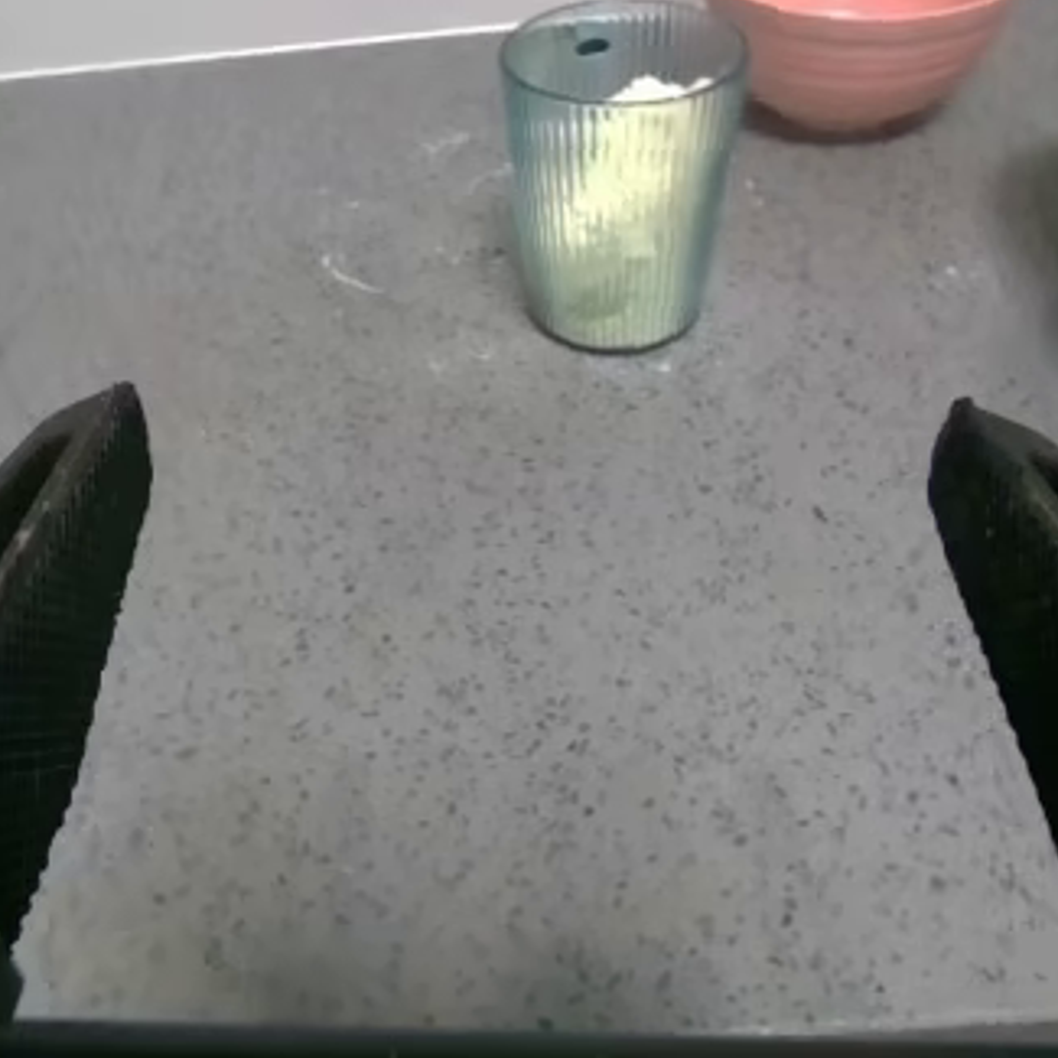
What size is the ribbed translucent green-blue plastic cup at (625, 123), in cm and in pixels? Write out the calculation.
Real size ≈ 12.8 cm
Edge pixels: (625, 1), (625, 349)
Size in pixels = 349 - 1 = 348 px
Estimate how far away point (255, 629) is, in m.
0.334
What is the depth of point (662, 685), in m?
0.308
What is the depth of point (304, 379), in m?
0.421
